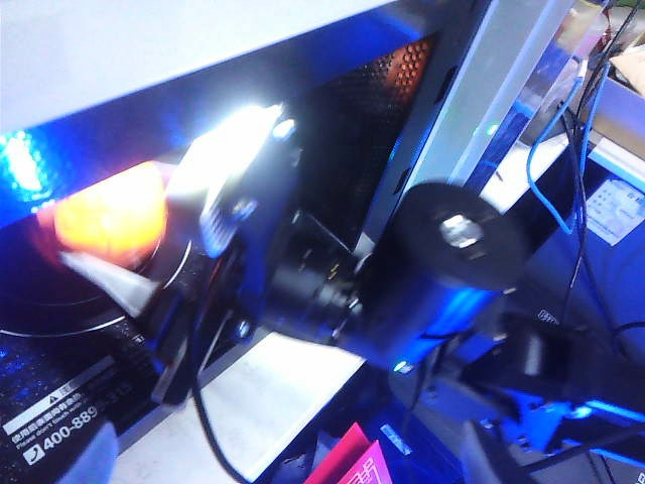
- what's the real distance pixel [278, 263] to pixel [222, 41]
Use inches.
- 5.3 in.
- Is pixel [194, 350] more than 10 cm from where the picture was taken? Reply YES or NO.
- YES.
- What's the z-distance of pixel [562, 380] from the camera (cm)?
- 23.1 cm.
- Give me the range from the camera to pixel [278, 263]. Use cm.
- 23.9 cm.
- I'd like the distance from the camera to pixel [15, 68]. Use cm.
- 9.9 cm.
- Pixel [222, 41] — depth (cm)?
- 12.1 cm.
